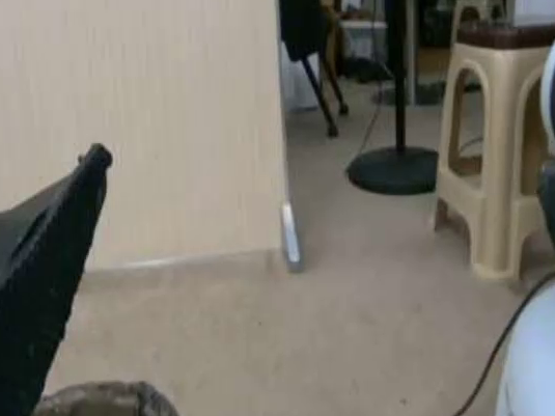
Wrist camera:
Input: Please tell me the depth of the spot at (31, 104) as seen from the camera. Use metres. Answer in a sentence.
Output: The camera is 1.28 m from the spot at (31, 104).
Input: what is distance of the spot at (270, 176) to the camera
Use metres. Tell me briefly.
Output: Estimated at 1.37 m.
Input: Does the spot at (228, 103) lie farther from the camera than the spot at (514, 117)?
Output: yep
